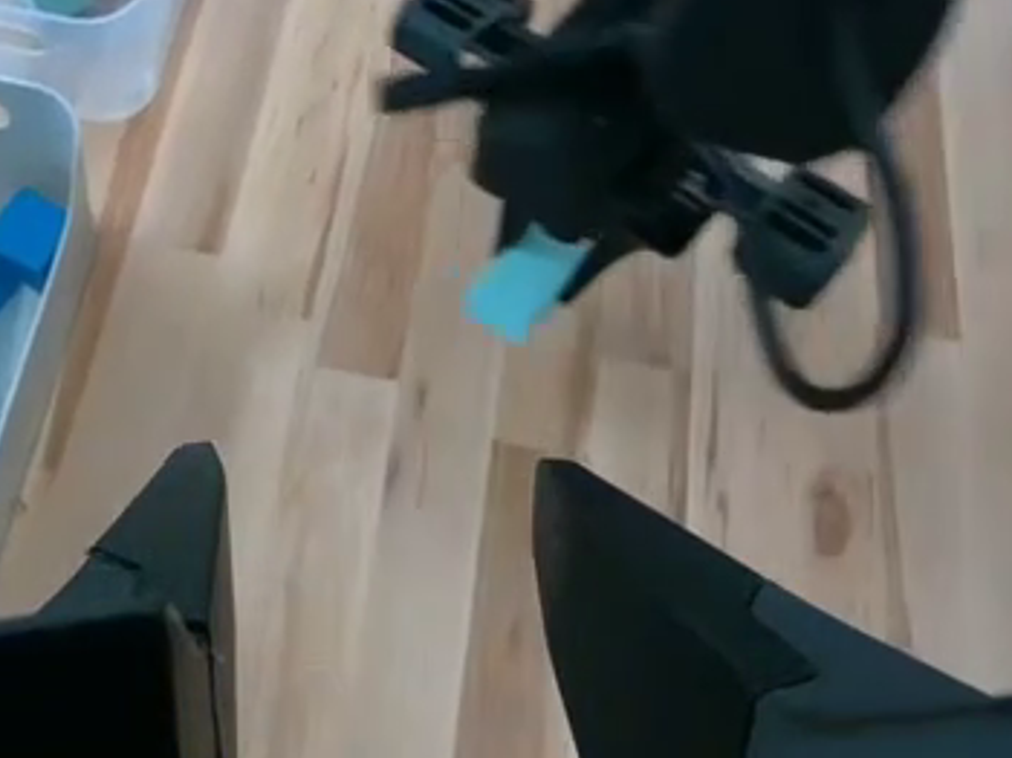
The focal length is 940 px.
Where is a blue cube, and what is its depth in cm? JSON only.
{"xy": [24, 235], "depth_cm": 38.9}
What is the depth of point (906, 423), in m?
0.427
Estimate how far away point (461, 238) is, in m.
0.444
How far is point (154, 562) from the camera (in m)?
0.073
